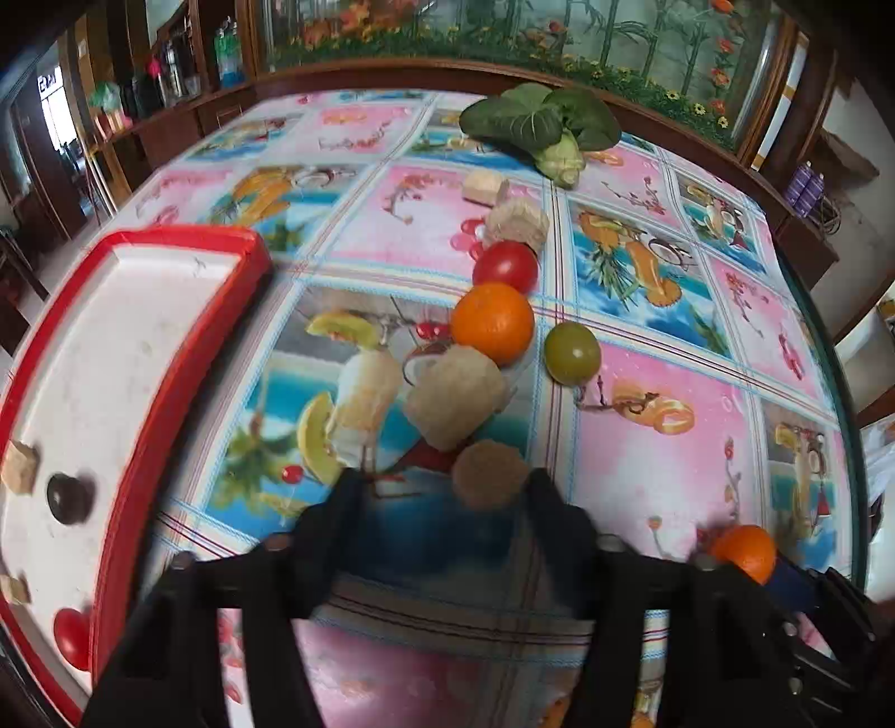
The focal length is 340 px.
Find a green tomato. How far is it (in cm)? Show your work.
Pixel: (571, 353)
Edge pixels: (572, 322), (572, 386)
Apparent size = 386 - 322 = 64 px
Real size: about 2.6 cm
Distance = focal length * real size / apparent size = 340 * 2.6 / 64 = 13.8 cm
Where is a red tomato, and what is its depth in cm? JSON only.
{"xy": [506, 266], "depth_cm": 14.4}
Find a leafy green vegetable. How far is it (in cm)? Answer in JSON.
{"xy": [537, 120], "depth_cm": 21.0}
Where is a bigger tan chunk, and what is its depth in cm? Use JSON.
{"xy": [456, 397], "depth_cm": 11.5}
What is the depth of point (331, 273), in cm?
17.2
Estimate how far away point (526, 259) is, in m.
0.147
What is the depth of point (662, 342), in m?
0.165
